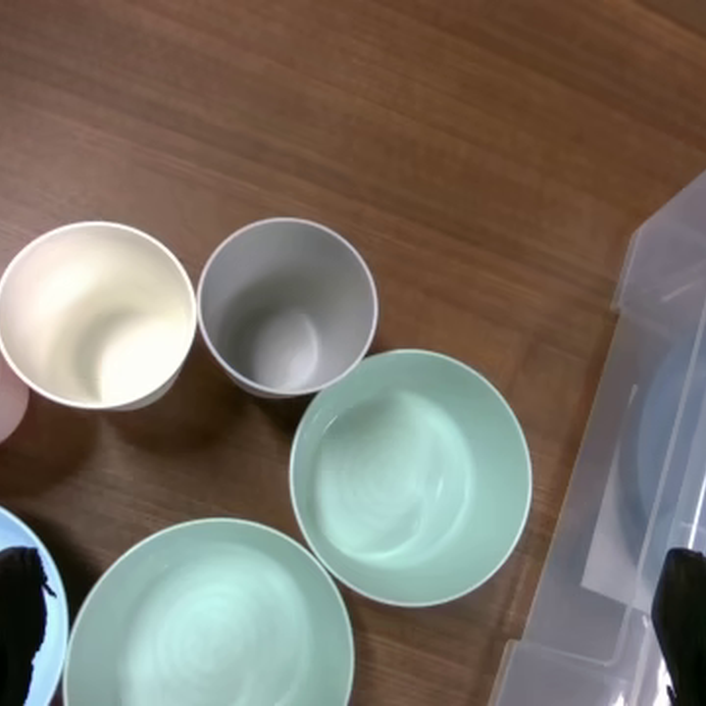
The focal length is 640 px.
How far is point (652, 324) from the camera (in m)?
0.342
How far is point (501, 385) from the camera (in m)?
0.369
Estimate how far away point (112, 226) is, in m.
0.259
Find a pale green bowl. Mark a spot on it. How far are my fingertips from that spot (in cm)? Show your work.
Where the fingertips would meet: pixel (346, 580), depth ≈ 9.5 cm
Pale green bowl: pixel (210, 626), depth ≈ 30.9 cm
Forward = object depth - fingertip depth = 30.9 - 9.5 = 21.4 cm
Right of the fingertips ≈ -6.8 cm
Down from the fingertips ≈ 9.9 cm
Straight-line distance = √(forward² + right² + down²) = √(21.4² + (-6.8)² + 9.9²) = 24.5 cm
